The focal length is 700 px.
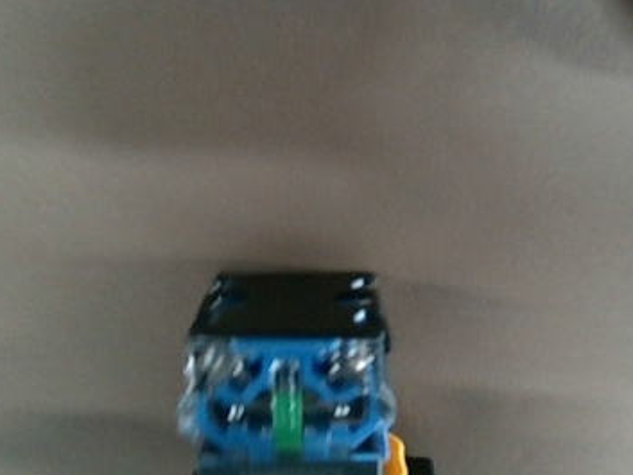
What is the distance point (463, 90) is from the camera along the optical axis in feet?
0.415

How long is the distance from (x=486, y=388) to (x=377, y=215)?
0.047m

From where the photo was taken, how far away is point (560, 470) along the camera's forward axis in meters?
0.158

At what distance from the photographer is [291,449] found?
0.398 feet

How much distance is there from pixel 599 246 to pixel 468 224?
2.8 centimetres

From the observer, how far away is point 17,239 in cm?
13.9

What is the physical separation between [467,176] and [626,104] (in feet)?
0.107

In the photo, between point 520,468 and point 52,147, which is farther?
point 520,468

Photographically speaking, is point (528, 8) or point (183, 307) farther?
point (183, 307)

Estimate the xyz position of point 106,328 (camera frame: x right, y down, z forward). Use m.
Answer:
(-0.043, 0.019, 0.146)

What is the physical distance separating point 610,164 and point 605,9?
0.029m

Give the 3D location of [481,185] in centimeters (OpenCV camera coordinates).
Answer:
(3.2, -1.0, 13.3)

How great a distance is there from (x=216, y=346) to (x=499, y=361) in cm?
6.4

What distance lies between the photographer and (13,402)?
0.503 feet

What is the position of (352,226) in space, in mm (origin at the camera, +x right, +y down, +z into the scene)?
(7, -2, 137)

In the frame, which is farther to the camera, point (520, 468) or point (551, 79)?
point (520, 468)

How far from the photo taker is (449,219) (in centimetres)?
13.6

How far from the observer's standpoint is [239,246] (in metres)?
0.139

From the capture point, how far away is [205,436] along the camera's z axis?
123 millimetres

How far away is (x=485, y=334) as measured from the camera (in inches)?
5.70

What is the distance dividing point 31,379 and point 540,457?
0.374 ft
